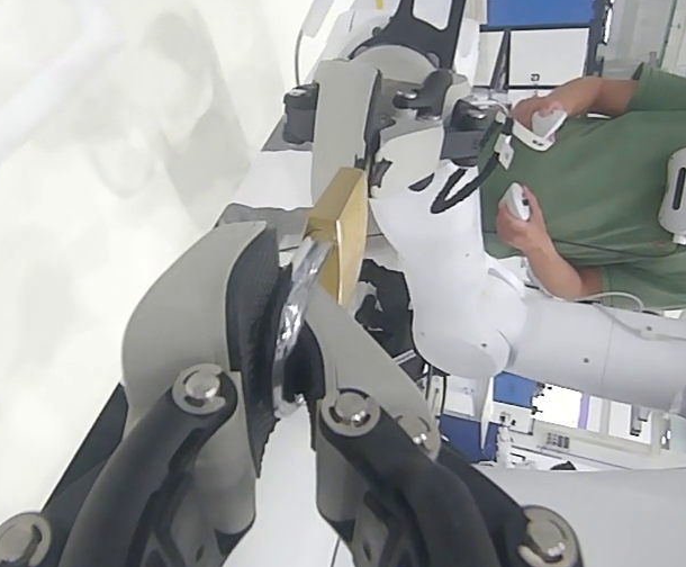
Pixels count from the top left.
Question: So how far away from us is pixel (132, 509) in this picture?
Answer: 6.9 centimeters

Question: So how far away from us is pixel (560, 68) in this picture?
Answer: 338.1 centimeters

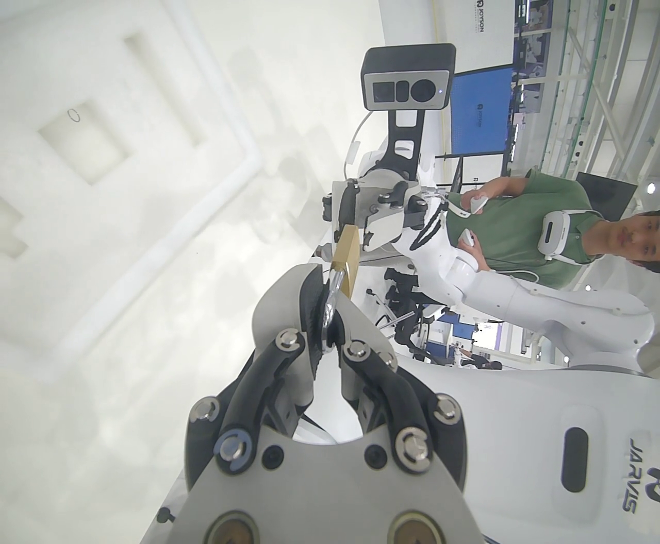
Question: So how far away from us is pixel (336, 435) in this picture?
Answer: 42.8 centimeters

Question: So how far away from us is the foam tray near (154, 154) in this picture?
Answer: 21.2 centimeters

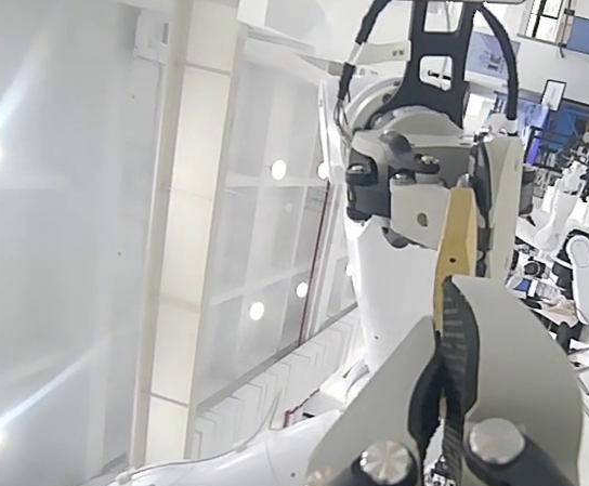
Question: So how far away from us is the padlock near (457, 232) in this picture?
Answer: 15.2 centimeters

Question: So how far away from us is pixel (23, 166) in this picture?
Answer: 359.6 centimeters

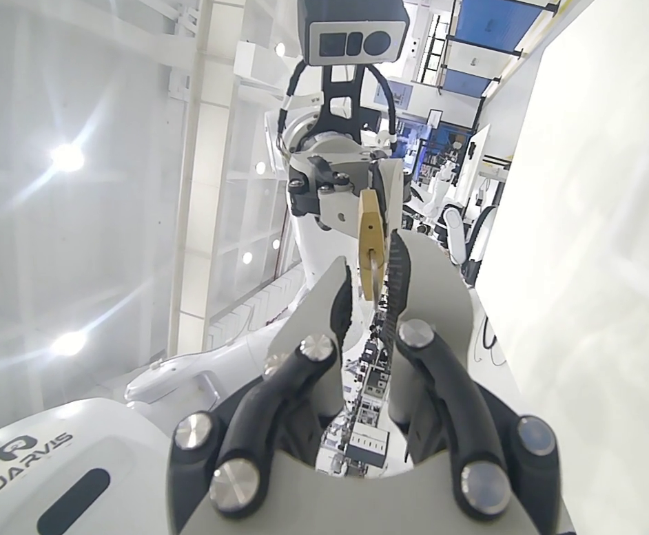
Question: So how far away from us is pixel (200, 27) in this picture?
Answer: 357.3 centimeters

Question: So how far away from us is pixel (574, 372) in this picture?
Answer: 32.1 centimeters

